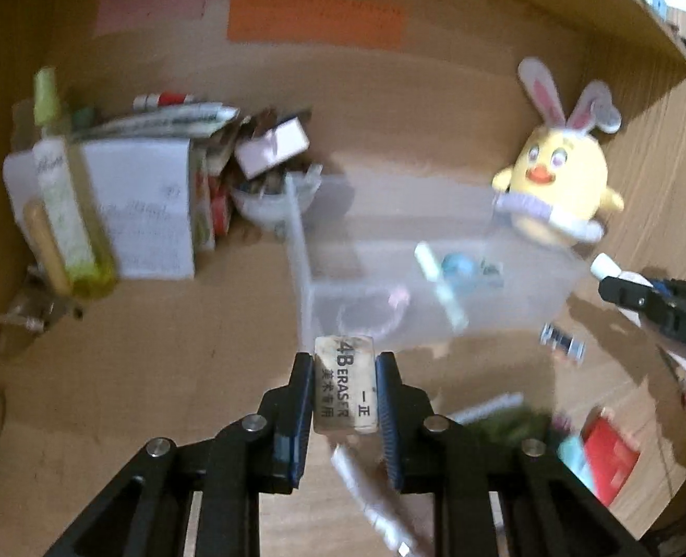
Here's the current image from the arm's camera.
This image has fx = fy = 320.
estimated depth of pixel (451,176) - 448 millimetres.
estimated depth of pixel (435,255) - 354 millimetres.
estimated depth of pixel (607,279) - 177 millimetres.
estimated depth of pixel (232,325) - 246 millimetres.
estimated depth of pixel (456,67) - 340 millimetres.
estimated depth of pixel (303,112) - 319 millimetres.
